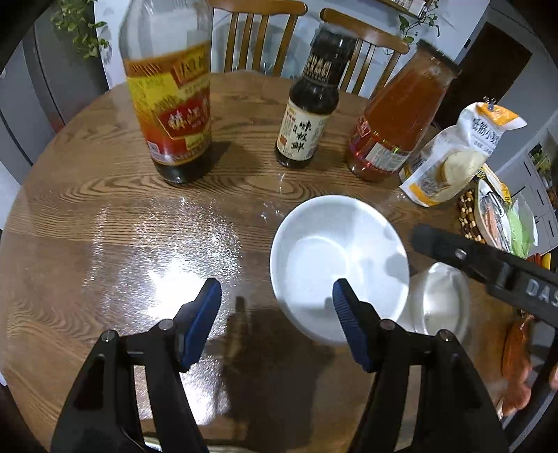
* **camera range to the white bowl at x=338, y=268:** 19cm
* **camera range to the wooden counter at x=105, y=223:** 17cm
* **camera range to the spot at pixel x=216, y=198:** 20cm
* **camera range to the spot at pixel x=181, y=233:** 18cm
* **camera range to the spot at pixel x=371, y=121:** 19cm
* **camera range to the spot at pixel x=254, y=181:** 22cm
